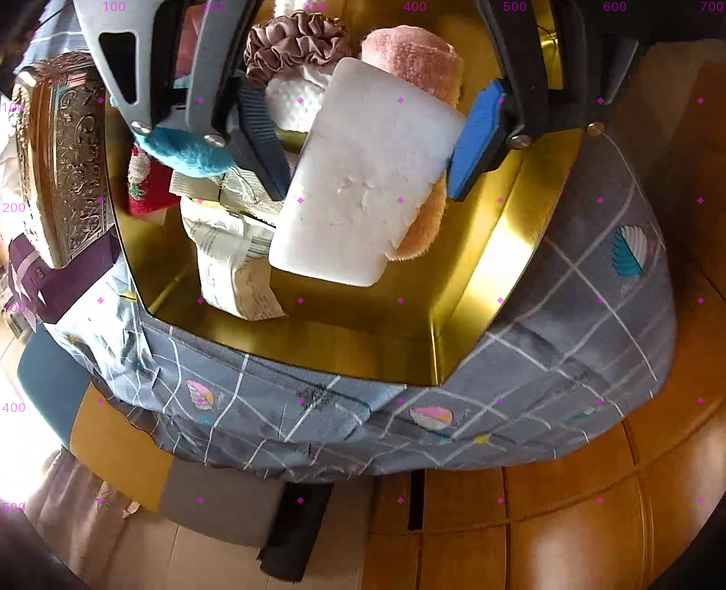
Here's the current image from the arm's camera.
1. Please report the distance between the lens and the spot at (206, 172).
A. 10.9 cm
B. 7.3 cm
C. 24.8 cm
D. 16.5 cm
A
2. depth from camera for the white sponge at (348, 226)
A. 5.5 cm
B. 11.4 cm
B
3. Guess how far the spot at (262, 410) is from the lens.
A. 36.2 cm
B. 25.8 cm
A
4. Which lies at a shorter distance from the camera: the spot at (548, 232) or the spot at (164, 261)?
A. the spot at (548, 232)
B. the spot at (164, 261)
A
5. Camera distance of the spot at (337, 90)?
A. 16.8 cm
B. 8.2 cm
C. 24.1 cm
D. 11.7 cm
B
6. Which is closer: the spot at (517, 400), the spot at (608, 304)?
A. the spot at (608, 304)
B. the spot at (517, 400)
A
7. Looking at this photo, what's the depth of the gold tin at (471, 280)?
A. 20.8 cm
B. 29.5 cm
A
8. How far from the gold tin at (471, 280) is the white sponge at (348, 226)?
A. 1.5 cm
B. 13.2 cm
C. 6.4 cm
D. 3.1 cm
B
